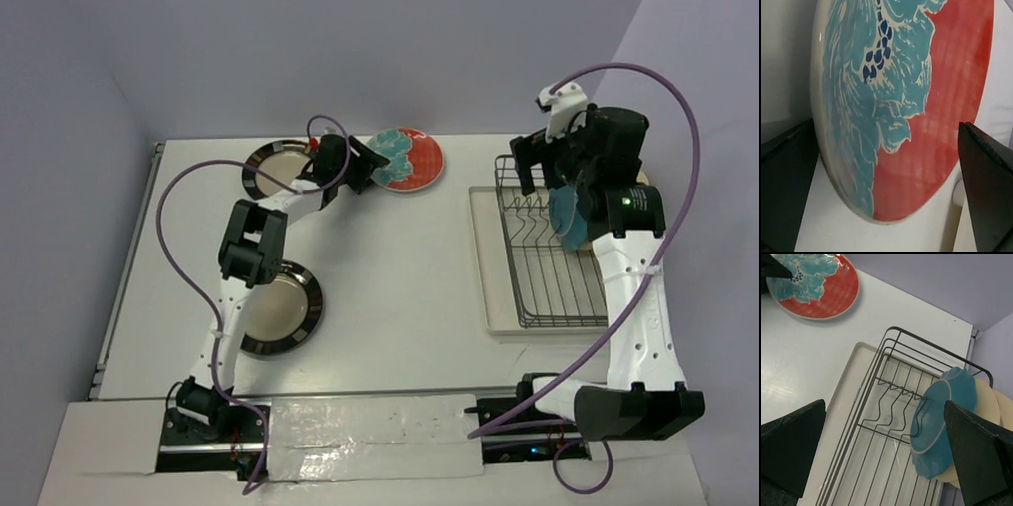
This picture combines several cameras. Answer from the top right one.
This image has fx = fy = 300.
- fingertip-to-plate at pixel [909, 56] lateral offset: Right by 1cm
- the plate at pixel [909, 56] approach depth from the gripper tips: 6cm
